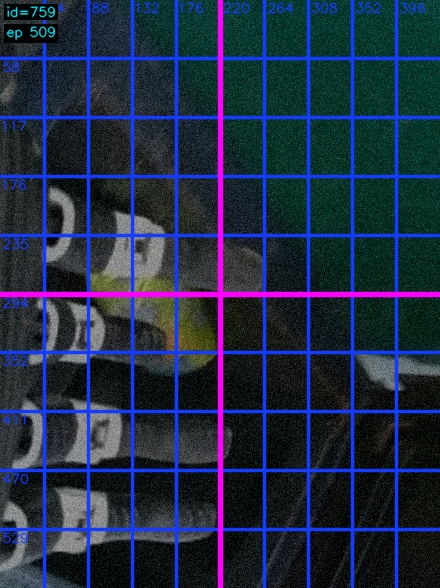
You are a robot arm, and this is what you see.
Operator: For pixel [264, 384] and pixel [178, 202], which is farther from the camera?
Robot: Pixel [264, 384].
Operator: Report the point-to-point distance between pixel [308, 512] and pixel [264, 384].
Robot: 0.101 meters.
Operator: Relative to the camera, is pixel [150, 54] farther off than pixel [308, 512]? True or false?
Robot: False.
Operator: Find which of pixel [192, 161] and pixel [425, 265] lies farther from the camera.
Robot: Pixel [425, 265].
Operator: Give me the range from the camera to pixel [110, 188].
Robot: 0.360 meters.
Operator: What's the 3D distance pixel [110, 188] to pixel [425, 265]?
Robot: 0.175 meters.
